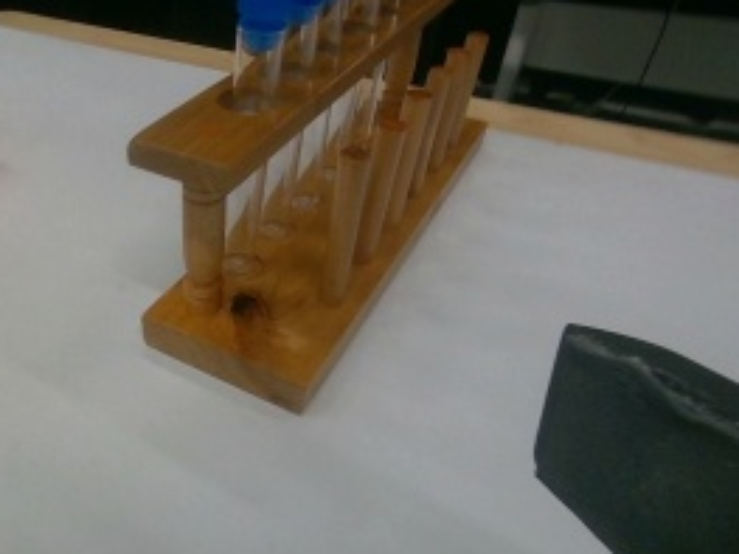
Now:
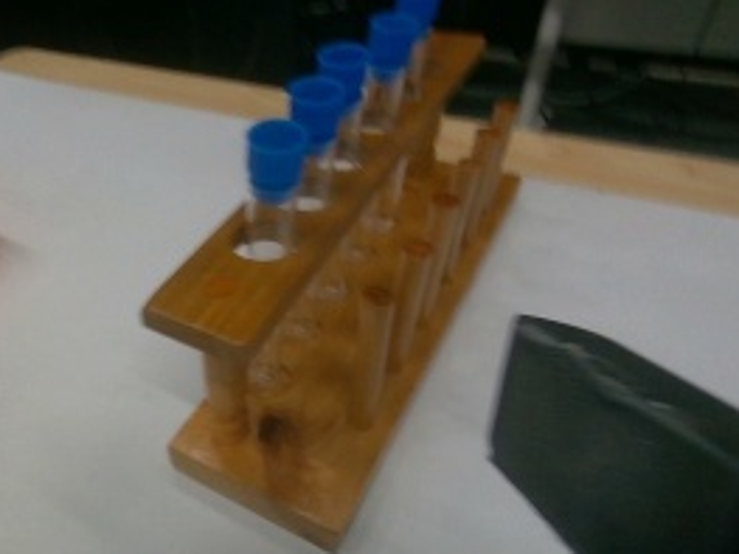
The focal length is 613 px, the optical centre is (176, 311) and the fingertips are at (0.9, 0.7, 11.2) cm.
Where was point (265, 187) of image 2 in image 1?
[255, 25]
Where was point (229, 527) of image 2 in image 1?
[198, 393]
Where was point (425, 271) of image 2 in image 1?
[398, 151]
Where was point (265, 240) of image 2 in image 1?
[250, 96]
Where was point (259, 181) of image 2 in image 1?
[249, 19]
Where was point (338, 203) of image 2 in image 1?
[320, 79]
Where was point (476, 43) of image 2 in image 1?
out of view
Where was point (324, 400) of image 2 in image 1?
[296, 283]
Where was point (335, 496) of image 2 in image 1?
[304, 359]
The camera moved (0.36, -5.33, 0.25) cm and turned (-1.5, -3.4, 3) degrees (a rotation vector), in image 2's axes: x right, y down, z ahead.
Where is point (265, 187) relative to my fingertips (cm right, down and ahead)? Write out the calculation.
Same point in image 1: (255, 25)
Lens distortion: small
With the camera's turn undone = (255, 25) rotated by (1.5, 3.4, -3) degrees = (278, -2)
Parallax in y = -2 - 187 = -189 px
Pixels from centre = -2 - 311 = -313 px
Depth = (focal length * move down - pixels from centre * move ahead) / parallax = (613 * (-5.33) - (-313) * 0.25) / (-189) = (-3267.29 - (-78.25)) / (-189) = -3189.04 / (-189) = 16.9 cm
Right of the camera = (x - centre x) * depth / focal length = (265 - 176) * 16.9 / 613 = 2.5 cm
Down from the camera = (y - centre y) * depth / focal length = (187 - 311) * 16.9 / 613 = -3.4 cm
Offset = (right, down, depth) - fingertips = (2.5, -3.4, 16.9) - (0.9, 0.7, 11.2) = (1.6, -4.1, 5.7) cm
Is that point where the fingertips would close? no
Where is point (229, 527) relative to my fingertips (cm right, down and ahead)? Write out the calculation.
Same point in image 1: (198, 393)
Lens distortion: small
With the camera's turn undone = (198, 393) rotated by (1.5, 3.4, -3) degrees = (238, 375)
Parallax in y = 375 - 527 = -152 px
Pixels from centre = 375 - 311 = 64 px
Depth = (focal length * move down - pixels from centre * move ahead) / parallax = (613 * (-5.33) - 64 * 0.25) / (-152) = (-3267.29 - 16) / (-152) = -3283.29 / (-152) = 21.6 cm
Right of the camera = (x - centre x) * depth / focal length = (229 - 176) * 21.6 / 613 = 1.9 cm
Down from the camera = (y - centre y) * depth / focal length = (527 - 311) * 21.6 / 613 = 7.6 cm
Offset = (right, down, depth) - fingertips = (1.9, 7.6, 21.6) - (0.9, 0.7, 11.2) = (1.0, 6.9, 10.4) cm
Is that point where the fingertips would close? no
